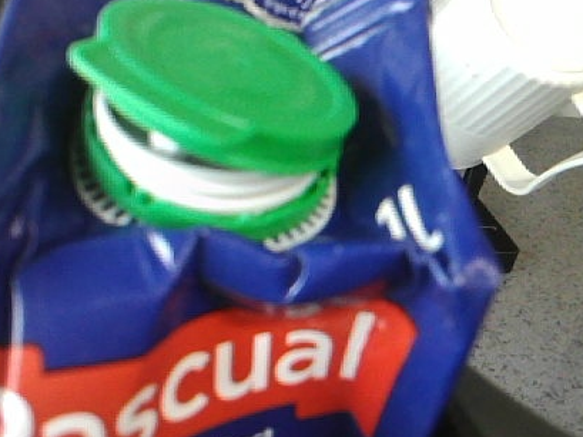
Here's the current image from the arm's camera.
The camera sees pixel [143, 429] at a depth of 2.8in.
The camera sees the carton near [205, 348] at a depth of 2.8in.
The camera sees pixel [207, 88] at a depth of 2.8in.
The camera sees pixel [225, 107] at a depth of 2.7in.
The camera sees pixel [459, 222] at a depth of 2.7in.
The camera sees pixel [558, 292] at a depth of 15.3in.
